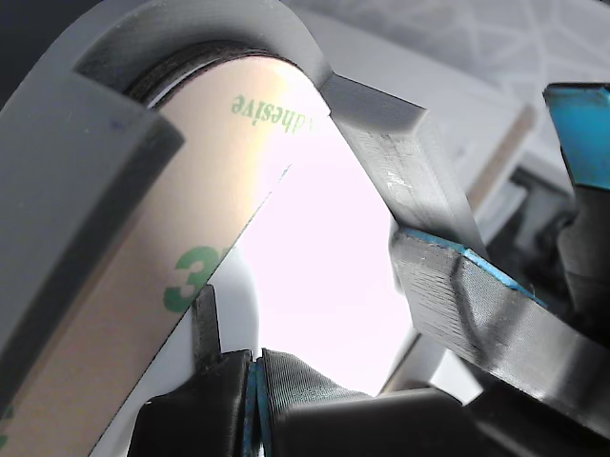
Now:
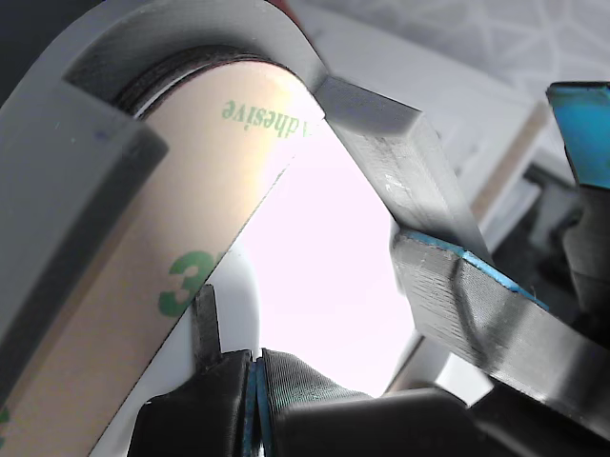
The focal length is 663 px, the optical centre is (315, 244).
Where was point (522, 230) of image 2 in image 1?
[508, 233]
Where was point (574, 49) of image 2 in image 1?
[562, 52]
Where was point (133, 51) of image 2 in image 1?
[144, 44]
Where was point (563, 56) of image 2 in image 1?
[551, 59]
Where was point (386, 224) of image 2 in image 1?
[386, 222]
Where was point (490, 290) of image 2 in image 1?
[490, 288]
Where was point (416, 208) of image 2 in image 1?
[416, 207]
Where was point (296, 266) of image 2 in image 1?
[299, 263]
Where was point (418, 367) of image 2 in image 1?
[413, 366]
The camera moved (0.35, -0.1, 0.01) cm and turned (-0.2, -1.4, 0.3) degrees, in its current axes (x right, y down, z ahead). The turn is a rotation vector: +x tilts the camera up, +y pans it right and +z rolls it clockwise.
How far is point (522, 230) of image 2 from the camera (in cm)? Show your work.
Match in image 1: (508, 233)
Lens distortion: too large to triangulate
Depth ≈ 203.8 cm
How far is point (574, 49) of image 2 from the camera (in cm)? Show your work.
Match in image 1: (562, 52)
Lens distortion: too large to triangulate
Depth ≈ 202.1 cm
